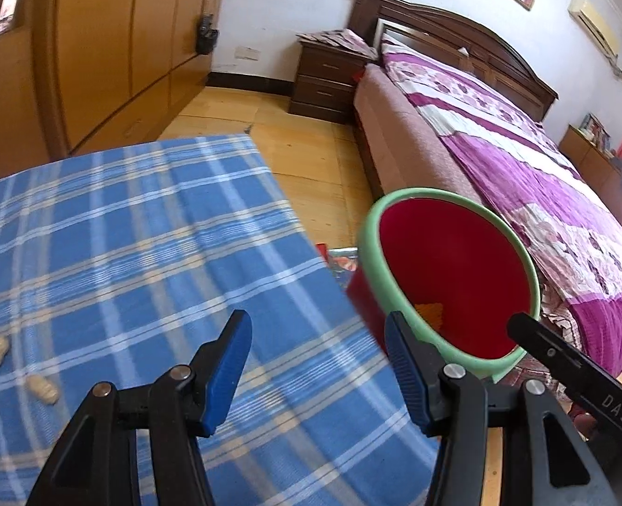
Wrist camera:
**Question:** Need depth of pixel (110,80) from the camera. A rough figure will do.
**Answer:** Estimated at 64 cm.

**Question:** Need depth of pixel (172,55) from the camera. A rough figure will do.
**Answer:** Estimated at 103 cm.

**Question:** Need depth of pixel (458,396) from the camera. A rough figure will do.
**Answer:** Estimated at 6 cm.

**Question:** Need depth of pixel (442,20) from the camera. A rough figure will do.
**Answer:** Estimated at 140 cm.

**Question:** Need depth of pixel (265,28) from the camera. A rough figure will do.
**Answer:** Estimated at 155 cm.

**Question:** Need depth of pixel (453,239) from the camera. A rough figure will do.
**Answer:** Estimated at 39 cm.

